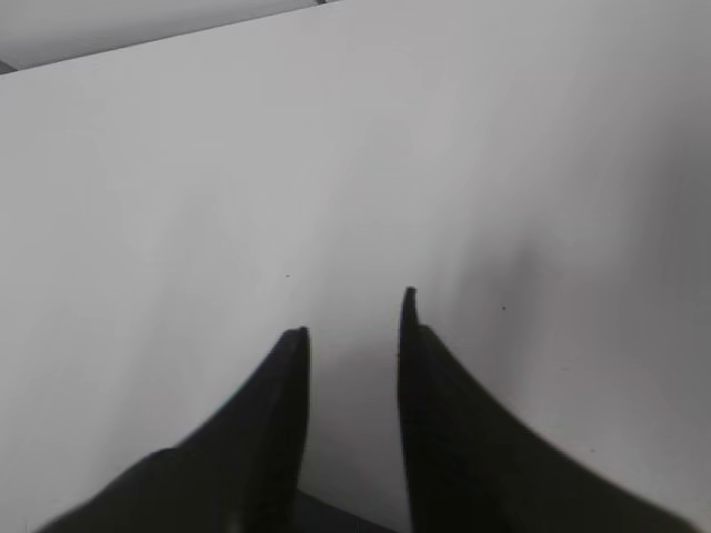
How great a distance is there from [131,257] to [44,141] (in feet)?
0.57

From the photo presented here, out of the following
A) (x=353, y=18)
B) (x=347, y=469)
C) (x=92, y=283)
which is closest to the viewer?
(x=347, y=469)

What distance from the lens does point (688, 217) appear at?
0.604 ft

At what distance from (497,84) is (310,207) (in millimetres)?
105

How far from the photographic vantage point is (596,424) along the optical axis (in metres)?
0.18

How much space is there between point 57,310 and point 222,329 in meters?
0.16

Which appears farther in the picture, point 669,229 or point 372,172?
point 372,172

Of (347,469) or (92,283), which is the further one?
(92,283)

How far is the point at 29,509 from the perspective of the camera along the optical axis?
0.33 meters

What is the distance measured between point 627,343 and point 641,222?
0.139 feet

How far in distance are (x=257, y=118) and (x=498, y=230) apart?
16.2 cm

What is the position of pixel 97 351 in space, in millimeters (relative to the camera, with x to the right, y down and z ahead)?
(-160, 64, 337)

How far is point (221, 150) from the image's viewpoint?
0.32 metres

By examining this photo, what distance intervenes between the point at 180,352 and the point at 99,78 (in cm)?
24.4

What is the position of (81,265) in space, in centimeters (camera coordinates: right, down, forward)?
(-18.5, 1.3, 36.8)

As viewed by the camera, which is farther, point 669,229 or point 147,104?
point 147,104

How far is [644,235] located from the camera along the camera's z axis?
19.0cm

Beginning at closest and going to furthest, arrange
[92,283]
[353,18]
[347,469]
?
[347,469] → [353,18] → [92,283]

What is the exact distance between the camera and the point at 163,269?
1.058ft

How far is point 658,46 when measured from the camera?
0.666ft

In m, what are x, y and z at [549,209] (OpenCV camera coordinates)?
(0.073, -0.014, 0.210)

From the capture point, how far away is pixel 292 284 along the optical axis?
268 mm

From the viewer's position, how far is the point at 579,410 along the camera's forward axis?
0.19 metres
